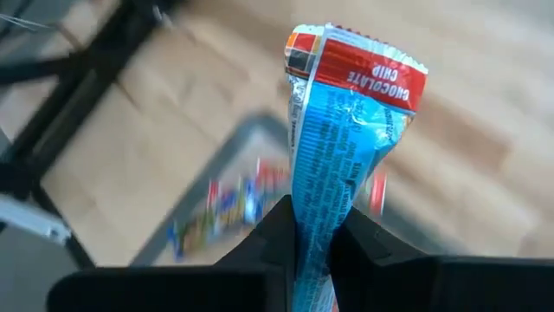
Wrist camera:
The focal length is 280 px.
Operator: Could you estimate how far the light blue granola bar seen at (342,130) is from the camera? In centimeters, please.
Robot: Approx. 6.9 cm
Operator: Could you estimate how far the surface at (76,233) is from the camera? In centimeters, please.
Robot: Approx. 38.2 cm
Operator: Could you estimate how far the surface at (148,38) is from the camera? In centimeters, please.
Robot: Approx. 41.3 cm
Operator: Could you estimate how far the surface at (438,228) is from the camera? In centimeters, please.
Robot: Approx. 25.5 cm
